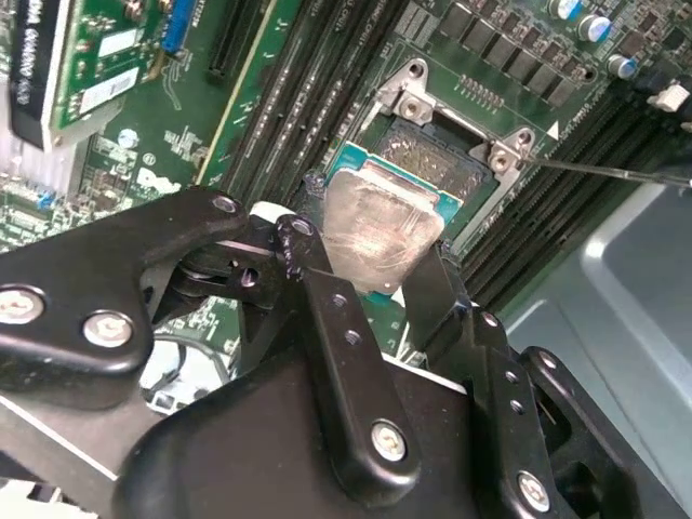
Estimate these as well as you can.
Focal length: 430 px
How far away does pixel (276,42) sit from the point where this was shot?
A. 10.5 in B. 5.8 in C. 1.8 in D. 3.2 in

B. 5.8 in

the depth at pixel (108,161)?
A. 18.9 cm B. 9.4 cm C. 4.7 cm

A. 18.9 cm

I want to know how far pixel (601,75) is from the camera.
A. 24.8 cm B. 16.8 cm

B. 16.8 cm

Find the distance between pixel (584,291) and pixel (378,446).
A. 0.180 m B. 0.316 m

A. 0.180 m

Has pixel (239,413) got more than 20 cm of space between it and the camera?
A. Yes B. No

B. No

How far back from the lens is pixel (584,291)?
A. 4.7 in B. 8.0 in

B. 8.0 in

